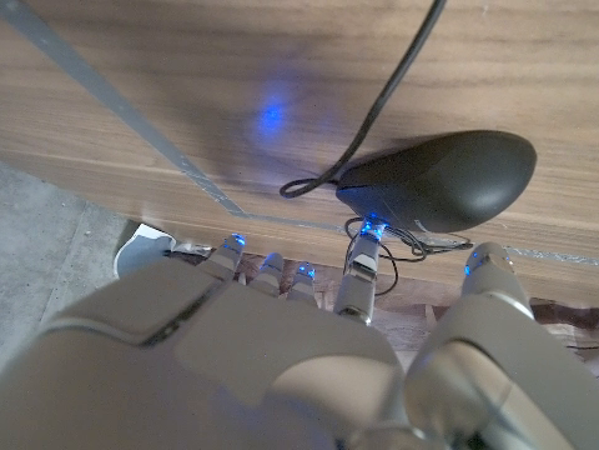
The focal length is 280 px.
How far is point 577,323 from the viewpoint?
436 mm

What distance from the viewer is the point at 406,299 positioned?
0.482m

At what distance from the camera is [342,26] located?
0.092 meters

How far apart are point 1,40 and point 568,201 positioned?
29.7cm

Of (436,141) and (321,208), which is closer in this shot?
(436,141)

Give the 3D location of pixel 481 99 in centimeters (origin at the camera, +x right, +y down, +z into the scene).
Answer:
(7.1, -4.5, 10.2)

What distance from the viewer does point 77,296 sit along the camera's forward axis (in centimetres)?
42.6

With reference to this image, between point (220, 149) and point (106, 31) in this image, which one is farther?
point (220, 149)

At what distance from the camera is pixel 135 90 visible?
0.501 ft

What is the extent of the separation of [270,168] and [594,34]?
0.539 feet

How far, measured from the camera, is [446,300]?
469 mm

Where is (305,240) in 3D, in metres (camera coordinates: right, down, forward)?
(0.009, 0.019, 0.366)

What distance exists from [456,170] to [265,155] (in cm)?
11.3

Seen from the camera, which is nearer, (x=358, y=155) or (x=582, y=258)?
(x=358, y=155)

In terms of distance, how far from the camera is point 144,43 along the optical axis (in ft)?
0.400

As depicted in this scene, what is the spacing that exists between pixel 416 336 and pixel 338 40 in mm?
456

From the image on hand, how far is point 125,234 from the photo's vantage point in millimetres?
485
